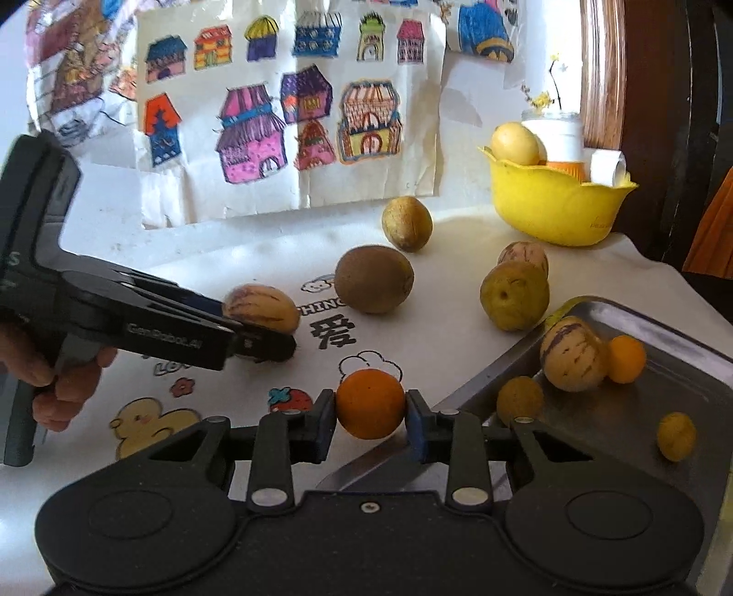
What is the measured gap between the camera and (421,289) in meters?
0.293

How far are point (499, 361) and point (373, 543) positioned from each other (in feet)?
0.588

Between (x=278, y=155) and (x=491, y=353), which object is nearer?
(x=491, y=353)

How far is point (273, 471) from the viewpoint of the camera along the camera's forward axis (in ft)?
0.213

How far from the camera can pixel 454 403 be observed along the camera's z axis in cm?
18.0

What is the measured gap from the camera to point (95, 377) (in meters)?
0.131

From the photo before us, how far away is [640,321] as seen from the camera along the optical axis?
0.222 metres

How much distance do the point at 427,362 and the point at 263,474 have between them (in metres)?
0.169

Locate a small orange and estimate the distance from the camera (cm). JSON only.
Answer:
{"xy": [370, 404], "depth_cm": 12.5}

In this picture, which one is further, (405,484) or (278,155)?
(278,155)

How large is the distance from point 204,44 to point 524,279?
1.217 ft

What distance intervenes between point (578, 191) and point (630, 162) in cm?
22.0

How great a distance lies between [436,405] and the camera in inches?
7.08

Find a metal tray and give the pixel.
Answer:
[687,367]

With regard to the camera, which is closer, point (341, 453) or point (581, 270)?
point (341, 453)

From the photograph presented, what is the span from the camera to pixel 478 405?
0.181 meters

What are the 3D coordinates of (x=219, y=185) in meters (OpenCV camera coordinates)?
(-0.165, -0.142, 0.331)

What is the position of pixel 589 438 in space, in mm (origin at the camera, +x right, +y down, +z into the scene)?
(125, 70, 156)

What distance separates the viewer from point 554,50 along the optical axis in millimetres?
347
